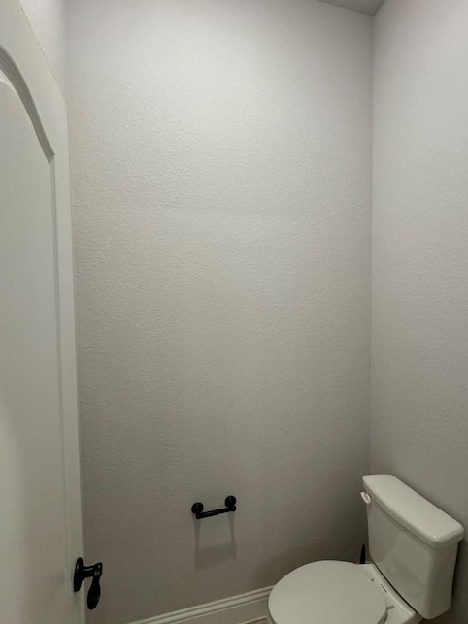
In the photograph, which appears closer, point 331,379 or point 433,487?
point 433,487

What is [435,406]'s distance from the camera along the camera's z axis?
1150 millimetres

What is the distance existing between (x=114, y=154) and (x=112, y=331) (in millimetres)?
652

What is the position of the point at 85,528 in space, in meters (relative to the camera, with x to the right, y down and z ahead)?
(-0.56, 0.84, 1.28)

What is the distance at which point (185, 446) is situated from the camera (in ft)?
4.42

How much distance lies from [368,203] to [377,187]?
7 cm

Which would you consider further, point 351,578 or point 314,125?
point 314,125

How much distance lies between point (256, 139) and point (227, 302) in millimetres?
685

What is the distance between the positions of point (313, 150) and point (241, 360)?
0.96 m

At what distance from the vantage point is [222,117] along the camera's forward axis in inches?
52.6

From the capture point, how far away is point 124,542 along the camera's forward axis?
4.28 ft

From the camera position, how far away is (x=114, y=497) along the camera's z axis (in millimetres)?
1294

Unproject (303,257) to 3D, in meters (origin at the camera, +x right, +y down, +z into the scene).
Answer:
(0.31, -0.24, 1.43)

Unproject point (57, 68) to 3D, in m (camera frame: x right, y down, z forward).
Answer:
(-0.53, -0.74, 1.06)

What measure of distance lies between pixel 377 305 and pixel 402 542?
93cm

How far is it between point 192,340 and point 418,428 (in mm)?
963

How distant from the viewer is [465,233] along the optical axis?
1.04 meters

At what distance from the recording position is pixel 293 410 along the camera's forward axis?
1440mm

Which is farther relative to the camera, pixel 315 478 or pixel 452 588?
pixel 315 478

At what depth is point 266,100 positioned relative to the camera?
1.37m

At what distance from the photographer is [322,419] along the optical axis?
1.47 m
